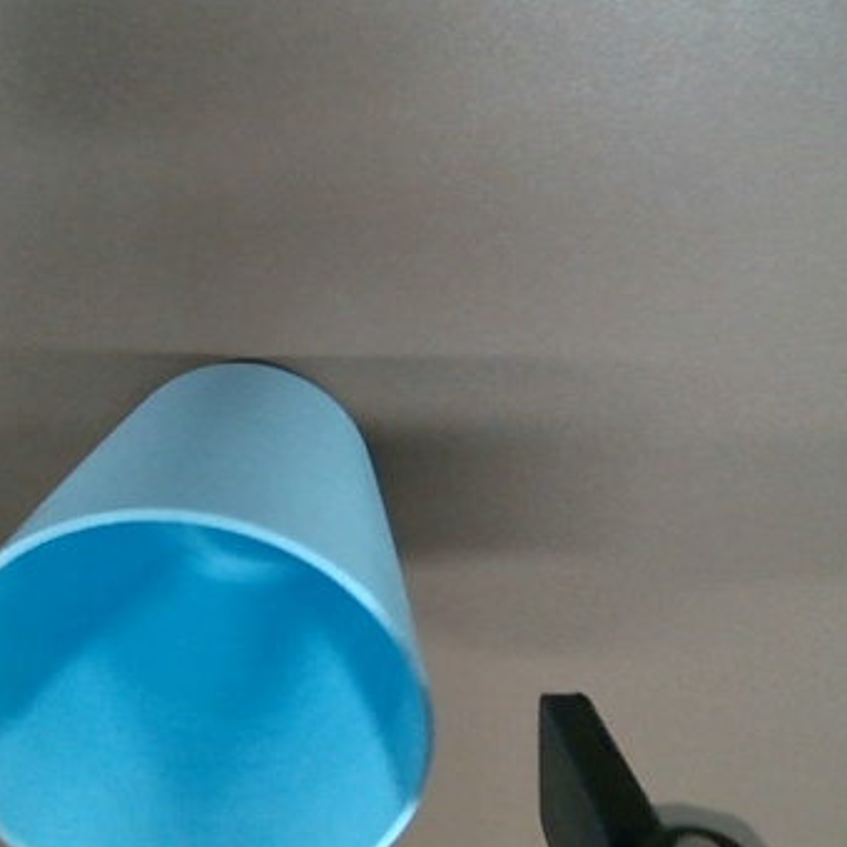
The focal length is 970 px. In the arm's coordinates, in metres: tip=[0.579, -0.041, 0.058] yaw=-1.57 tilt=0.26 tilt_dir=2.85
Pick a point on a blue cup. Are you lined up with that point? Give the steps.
Blue cup: at (180, 658)
Spot straight below the gripper: (293, 517)
Gap right in the image ≈ -0.022 m
Gap up in the image ≈ -0.017 m
Image right, in the arm's axes = (cos(yaw), sin(yaw)) = (cos(-1.57), sin(-1.57)) = (0.001, -1.000)
Image up, in the arm's axes = (-sin(yaw), cos(yaw)) = (1.000, 0.001)
Move = gap right · image right + gap up · image up = -0.022 · (0.001, -1.000) + (-0.017) · (1.000, 0.001) = (-0.017, 0.022) m
Goal = tip + move = (0.579, -0.041) + (-0.017, 0.022) = (0.562, -0.019) m
Distance to move = √((-0.017)² + 0.022²) = 0.028 m
Lined up (within 0.02 m)? 0.028 ≥ 0.02, so no
